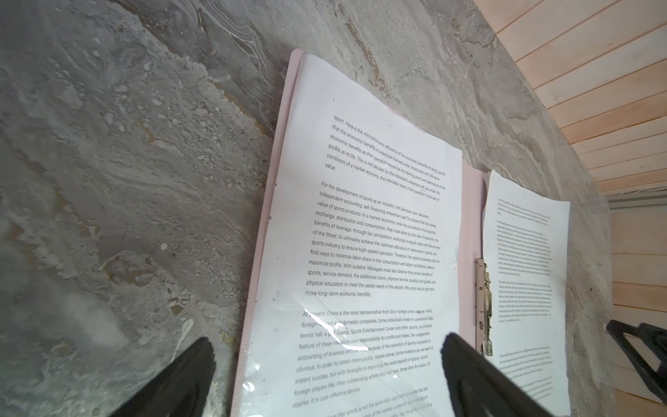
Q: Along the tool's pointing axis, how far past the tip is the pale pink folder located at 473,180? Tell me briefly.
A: 21.4 centimetres in the pointing direction.
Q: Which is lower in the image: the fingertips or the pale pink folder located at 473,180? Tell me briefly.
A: The fingertips are lower in the image.
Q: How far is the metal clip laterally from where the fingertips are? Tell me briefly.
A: Best guess: 17.9 centimetres right.
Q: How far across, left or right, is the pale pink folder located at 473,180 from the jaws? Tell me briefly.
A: 18.6 centimetres right.
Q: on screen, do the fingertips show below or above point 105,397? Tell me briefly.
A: In the image, the fingertips are above point 105,397.
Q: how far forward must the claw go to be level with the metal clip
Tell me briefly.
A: About 13.2 centimetres, forward only.
